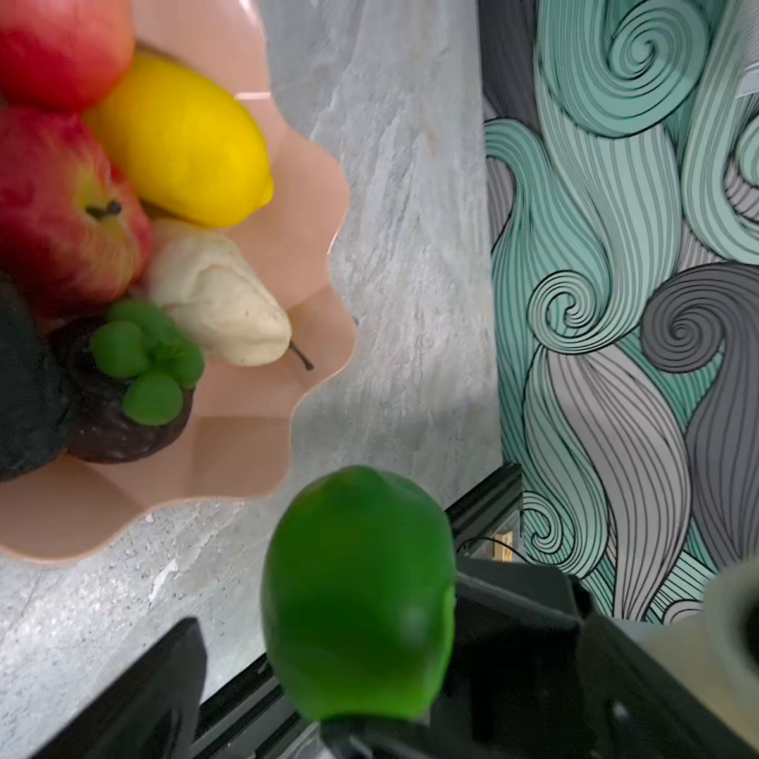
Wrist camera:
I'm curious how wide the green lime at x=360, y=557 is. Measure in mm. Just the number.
44
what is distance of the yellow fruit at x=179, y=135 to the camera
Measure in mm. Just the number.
187
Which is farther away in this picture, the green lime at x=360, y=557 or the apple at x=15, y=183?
apple
